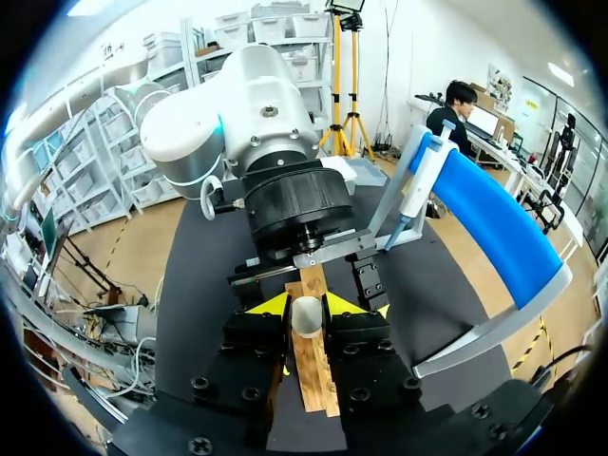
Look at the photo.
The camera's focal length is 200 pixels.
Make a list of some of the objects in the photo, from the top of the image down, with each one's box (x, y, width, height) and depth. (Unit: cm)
1. yellow tripod: [320, 15, 55, 146]; 182.5 cm
2. white storage bin: [285, 57, 32, 25]; 128.2 cm
3. white storage bin: [157, 177, 19, 17]; 174.7 cm
4. white storage bin: [132, 180, 30, 24]; 160.7 cm

